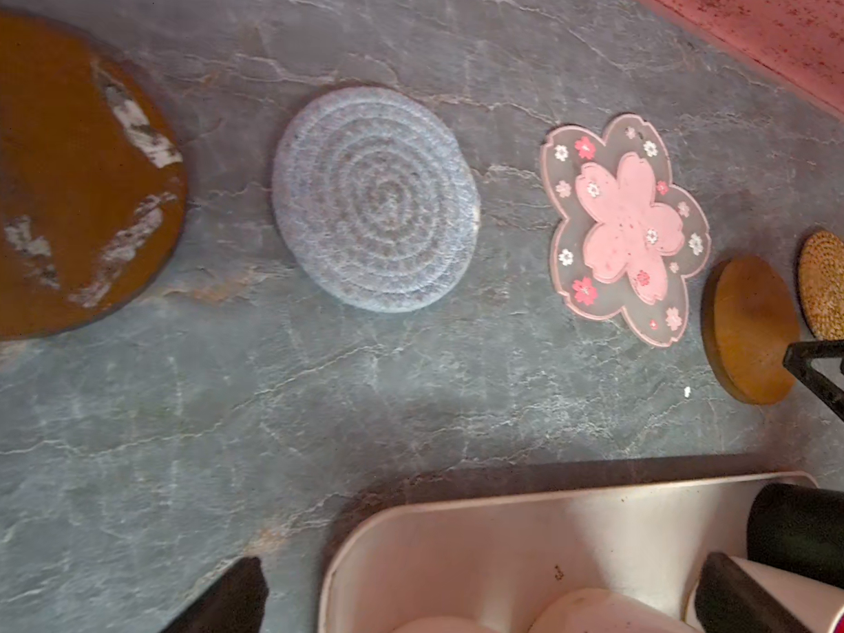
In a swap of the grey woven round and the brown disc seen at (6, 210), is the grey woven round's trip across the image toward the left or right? left
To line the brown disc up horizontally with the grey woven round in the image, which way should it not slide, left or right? left
